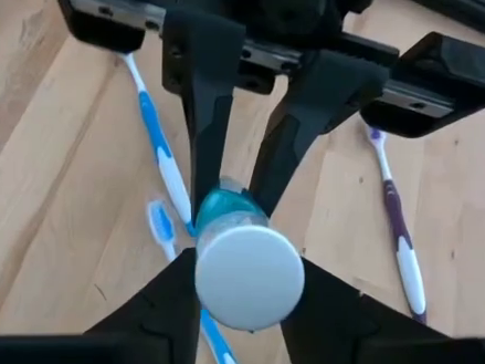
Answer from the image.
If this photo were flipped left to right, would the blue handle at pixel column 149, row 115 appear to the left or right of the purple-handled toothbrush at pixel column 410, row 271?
right
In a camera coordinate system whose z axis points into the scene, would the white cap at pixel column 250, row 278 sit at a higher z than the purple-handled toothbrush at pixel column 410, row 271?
no
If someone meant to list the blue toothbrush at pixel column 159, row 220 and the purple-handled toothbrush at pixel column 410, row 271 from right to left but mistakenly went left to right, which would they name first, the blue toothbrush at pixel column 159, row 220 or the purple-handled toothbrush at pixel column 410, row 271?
the blue toothbrush
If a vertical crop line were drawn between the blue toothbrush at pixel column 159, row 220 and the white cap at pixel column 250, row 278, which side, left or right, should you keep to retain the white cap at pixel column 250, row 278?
right
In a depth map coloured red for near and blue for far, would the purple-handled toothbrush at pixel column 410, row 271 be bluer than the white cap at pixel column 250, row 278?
yes
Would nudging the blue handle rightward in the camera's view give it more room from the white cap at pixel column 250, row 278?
no
